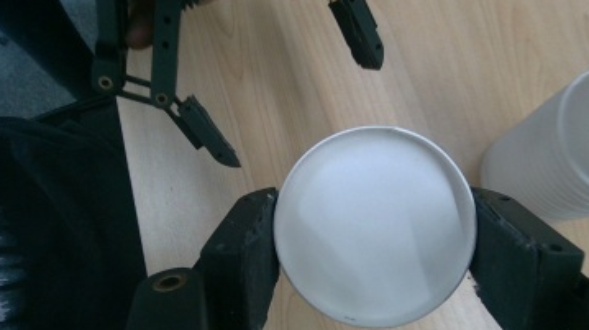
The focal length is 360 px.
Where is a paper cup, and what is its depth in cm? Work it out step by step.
Position in the image: (376, 215)
Edges: (274, 226), (474, 226)
Size in pixels = 474 − 274 = 200 px
True size ≈ 5.1 cm
Depth = focal length × true size ÷ size in pixels = 360 × 5.1 ÷ 200 = 9.2 cm
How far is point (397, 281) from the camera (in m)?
0.09
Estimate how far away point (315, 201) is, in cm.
9.4
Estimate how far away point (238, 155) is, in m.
0.27
